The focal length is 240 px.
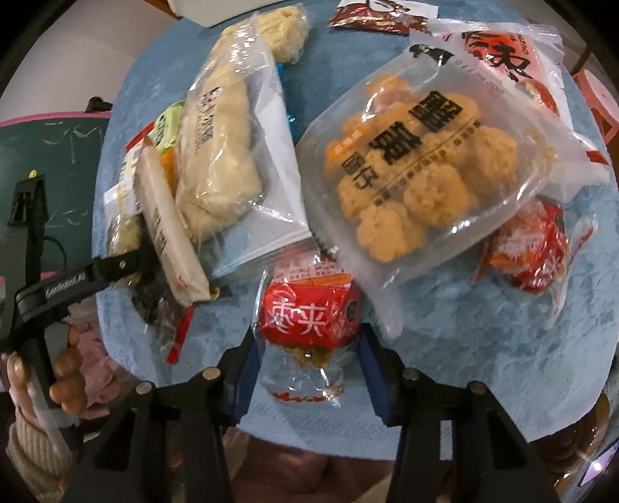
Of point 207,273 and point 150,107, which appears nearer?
point 207,273

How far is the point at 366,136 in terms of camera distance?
7.4 centimetres

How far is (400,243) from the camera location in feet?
0.24

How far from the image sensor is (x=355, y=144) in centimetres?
7.7

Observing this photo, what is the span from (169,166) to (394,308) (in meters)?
0.19

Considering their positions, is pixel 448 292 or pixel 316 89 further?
pixel 316 89

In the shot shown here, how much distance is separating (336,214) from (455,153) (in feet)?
0.16

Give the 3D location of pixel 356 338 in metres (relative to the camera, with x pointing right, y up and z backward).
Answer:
(0.021, -0.034, -0.103)

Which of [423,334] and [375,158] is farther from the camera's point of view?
[423,334]

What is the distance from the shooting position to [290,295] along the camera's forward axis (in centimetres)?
8.8

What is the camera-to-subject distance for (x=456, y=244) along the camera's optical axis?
0.07 metres

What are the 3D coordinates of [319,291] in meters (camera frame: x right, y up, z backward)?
(0.003, -0.010, -0.086)

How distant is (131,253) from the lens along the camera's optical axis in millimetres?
133

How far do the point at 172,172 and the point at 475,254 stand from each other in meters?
0.21

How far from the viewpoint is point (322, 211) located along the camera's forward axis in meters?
0.09

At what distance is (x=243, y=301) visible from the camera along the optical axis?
0.15 m

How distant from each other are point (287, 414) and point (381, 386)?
0.353 ft
